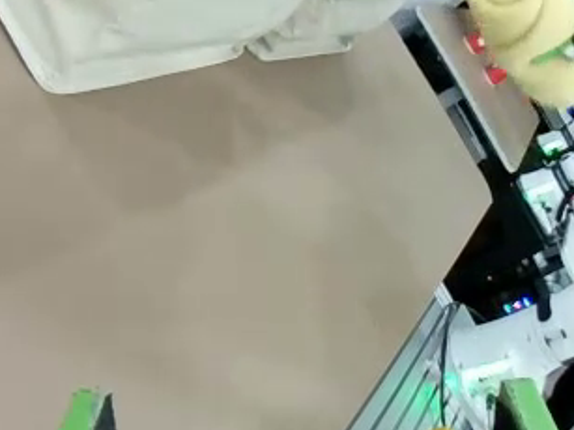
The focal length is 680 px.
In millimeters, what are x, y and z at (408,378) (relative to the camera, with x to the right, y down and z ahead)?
(174, 235, 942)

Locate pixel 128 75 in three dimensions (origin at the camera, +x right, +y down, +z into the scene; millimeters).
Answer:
(-117, -102, 483)

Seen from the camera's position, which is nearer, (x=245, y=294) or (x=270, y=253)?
(x=245, y=294)

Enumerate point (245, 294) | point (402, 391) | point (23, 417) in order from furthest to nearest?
point (402, 391)
point (245, 294)
point (23, 417)

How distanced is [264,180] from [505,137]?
73.40 inches

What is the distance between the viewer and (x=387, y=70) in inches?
40.24

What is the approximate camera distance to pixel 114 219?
0.418m

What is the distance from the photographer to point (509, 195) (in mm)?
2128

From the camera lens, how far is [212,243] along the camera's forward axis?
1.592 feet

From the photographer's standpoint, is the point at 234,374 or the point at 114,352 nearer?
the point at 114,352

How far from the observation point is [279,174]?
24.01 inches

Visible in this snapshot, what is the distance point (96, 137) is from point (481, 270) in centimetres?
202.4

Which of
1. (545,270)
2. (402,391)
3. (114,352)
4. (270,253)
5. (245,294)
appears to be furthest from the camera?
(545,270)

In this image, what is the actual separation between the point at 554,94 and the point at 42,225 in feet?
1.374

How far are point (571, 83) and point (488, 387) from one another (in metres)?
0.631

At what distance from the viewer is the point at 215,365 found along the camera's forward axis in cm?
42.8

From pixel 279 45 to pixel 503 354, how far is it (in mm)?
614

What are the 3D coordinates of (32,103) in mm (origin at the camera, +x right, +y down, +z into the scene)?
(-161, -70, 405)

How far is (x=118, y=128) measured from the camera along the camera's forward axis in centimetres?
46.2

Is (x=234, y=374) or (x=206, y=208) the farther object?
(x=206, y=208)

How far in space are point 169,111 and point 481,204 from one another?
0.698m

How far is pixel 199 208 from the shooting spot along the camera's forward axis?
1.620 feet

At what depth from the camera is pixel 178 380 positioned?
0.397m
